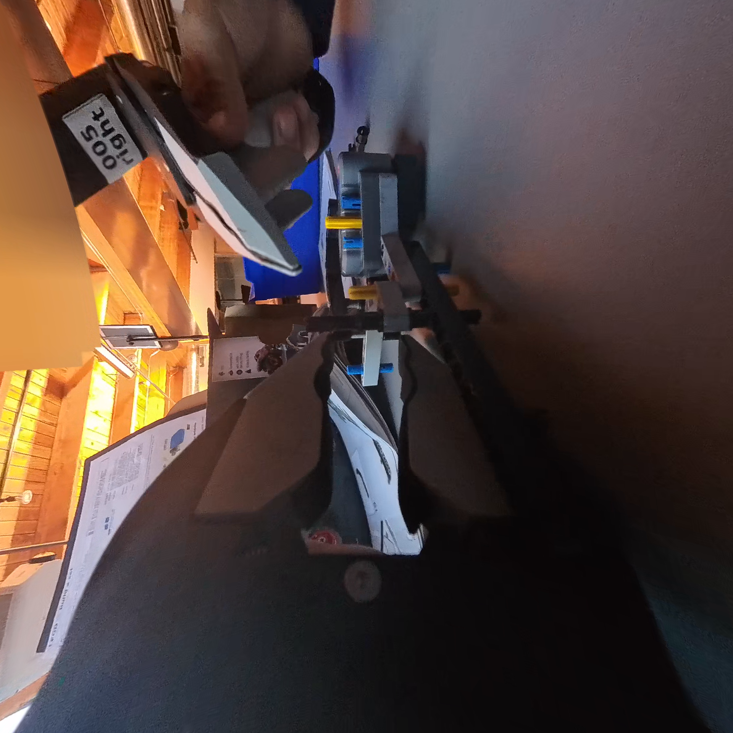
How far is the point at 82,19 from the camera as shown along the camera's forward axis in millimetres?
4284

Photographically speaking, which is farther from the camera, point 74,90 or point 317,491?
point 74,90

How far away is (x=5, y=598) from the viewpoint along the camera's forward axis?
1.98 m

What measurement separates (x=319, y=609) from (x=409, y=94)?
18.9 centimetres

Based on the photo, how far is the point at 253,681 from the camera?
40 millimetres

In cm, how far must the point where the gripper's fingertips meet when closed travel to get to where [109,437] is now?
563.1

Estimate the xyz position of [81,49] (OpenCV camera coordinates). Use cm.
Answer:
(-376.9, -418.3, 406.2)

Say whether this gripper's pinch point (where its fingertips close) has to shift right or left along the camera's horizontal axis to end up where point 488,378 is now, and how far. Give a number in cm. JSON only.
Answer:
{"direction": "right", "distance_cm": 3.3}

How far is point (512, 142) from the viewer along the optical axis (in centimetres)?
8.6

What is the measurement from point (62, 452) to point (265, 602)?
5.04 meters

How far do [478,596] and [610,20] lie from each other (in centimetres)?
10.9

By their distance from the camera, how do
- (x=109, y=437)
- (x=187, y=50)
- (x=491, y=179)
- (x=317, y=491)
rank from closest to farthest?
(x=317, y=491), (x=491, y=179), (x=187, y=50), (x=109, y=437)

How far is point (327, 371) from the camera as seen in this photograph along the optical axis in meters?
0.12

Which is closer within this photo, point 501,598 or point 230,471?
point 501,598

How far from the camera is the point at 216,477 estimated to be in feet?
0.23

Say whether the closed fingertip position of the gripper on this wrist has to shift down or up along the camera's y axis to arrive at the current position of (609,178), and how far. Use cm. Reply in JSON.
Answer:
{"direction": "up", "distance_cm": 2.3}

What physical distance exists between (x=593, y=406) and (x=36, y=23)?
508.6cm

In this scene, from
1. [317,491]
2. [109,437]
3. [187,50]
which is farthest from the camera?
[109,437]

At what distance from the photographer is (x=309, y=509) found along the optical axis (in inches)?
2.84

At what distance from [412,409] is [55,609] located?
714 millimetres

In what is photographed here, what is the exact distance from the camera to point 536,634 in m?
0.04

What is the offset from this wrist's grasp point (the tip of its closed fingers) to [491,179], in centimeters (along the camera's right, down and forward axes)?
(3.9, -4.3, -5.7)

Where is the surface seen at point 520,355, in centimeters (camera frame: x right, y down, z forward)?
(4.5, -0.3, 9.0)

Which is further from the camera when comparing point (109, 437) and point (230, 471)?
point (109, 437)

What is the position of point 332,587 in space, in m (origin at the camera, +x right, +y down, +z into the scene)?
(-0.005, 0.035, 0.049)

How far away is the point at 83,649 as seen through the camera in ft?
0.15

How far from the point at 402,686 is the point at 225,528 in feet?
0.13
